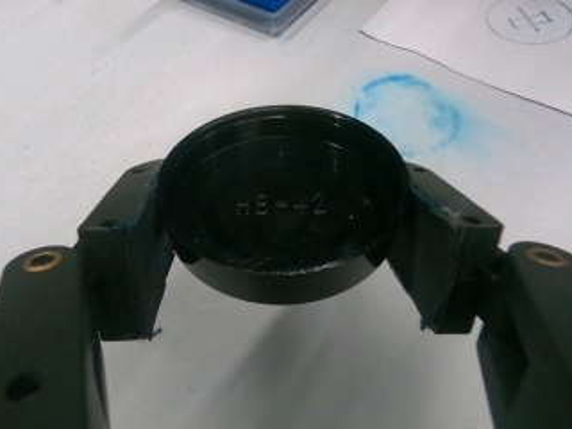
Distance to the camera of the round black plastic cap seen at [283, 179], compared with the stain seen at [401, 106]: closer.
For the stain versus the round black plastic cap seen at [283, 179] in the camera frame, the vertical direction is up.
The round black plastic cap seen at [283, 179] is placed, relative to the stain, to the left in this shot.
